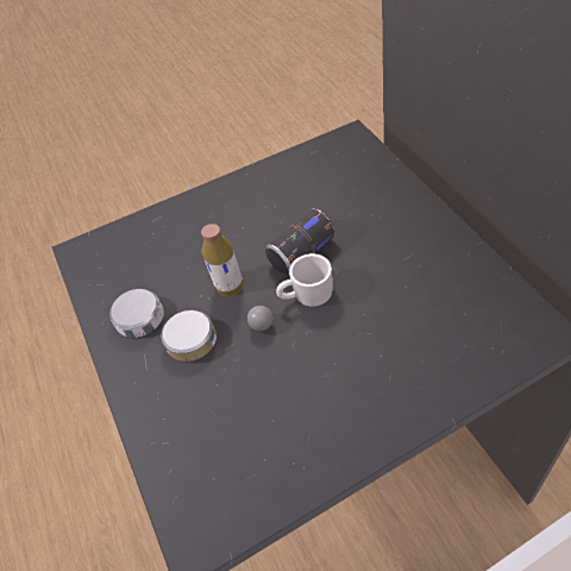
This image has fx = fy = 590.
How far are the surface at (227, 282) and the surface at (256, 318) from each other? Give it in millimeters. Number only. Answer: 98
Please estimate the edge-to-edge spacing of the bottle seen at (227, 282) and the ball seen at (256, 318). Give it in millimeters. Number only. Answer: 67
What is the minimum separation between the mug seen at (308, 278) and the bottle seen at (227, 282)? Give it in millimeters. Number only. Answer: 80
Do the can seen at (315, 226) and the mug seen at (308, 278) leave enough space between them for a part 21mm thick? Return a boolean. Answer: false
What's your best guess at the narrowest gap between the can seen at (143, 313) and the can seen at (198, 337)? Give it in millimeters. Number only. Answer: 27
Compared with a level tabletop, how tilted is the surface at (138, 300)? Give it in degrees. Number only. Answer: 0
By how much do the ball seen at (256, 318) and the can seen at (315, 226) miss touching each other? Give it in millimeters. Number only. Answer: 85
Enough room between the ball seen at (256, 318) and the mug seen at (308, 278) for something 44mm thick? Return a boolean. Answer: false
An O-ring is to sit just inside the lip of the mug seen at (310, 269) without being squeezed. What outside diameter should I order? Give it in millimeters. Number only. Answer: 63
